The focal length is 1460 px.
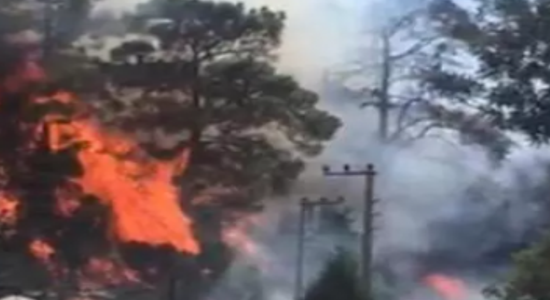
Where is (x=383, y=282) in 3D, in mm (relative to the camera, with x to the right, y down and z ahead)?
(3730, 4543, 50505)

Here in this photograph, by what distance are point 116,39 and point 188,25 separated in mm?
2393

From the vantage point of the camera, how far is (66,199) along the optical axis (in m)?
46.7

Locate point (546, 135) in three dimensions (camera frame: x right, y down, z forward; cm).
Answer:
(511, -28, 2781)

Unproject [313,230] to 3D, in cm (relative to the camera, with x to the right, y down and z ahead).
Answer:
(132, 278, 5047)

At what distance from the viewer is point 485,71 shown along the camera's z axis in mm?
32466

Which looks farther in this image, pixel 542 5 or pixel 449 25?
pixel 449 25

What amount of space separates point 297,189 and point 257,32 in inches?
238

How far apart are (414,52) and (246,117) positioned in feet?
19.9

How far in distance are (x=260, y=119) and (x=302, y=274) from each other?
5.74 meters

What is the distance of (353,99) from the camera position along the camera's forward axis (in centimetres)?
5021

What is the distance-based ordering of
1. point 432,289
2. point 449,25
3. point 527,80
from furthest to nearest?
point 432,289
point 449,25
point 527,80

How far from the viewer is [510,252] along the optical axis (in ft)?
164

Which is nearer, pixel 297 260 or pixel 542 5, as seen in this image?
pixel 542 5

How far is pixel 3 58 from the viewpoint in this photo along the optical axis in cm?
4608

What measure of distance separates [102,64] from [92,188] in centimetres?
403

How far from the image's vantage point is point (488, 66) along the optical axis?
3192 centimetres

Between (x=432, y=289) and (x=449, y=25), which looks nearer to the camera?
(x=449, y=25)

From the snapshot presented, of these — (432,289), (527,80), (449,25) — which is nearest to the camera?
(527,80)

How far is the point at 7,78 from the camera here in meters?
46.2

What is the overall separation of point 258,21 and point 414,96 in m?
6.50

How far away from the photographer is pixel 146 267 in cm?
4712

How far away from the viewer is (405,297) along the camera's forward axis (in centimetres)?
5052
